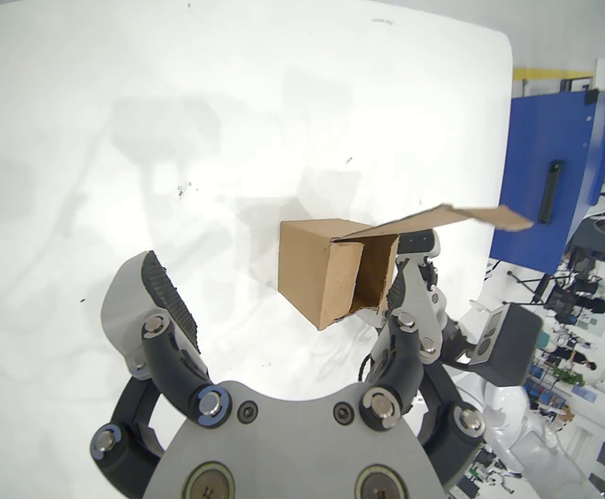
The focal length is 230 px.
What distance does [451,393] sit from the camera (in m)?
0.073

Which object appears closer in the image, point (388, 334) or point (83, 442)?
point (388, 334)

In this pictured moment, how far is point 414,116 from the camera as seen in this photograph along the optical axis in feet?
0.924

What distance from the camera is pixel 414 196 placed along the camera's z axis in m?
0.329

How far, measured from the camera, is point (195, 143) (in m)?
0.173

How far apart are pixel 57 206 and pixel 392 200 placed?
0.339 meters

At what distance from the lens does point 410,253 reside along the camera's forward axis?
0.272 metres

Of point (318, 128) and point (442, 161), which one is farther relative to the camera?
point (442, 161)

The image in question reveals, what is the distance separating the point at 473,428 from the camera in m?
0.061

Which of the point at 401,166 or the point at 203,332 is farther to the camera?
the point at 401,166

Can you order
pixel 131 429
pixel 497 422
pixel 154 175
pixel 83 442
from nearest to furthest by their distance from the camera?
pixel 131 429 → pixel 154 175 → pixel 83 442 → pixel 497 422

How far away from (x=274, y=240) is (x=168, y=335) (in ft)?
0.551

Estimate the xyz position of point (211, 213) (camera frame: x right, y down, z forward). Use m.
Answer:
(-0.072, -0.037, 0.194)

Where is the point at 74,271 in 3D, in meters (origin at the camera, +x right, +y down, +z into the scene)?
(-0.161, 0.011, 0.156)

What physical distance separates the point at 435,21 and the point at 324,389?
0.531 metres

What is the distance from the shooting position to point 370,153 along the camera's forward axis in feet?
0.867

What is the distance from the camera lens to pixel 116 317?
7.4 cm

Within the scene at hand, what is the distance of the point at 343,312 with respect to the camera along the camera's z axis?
20.1 cm

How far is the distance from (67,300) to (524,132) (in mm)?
797

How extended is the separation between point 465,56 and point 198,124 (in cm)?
39.4

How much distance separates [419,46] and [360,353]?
0.436 m

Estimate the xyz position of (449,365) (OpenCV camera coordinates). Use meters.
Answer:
(0.181, 0.129, 0.256)

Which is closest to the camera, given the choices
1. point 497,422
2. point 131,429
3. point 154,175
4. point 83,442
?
point 131,429
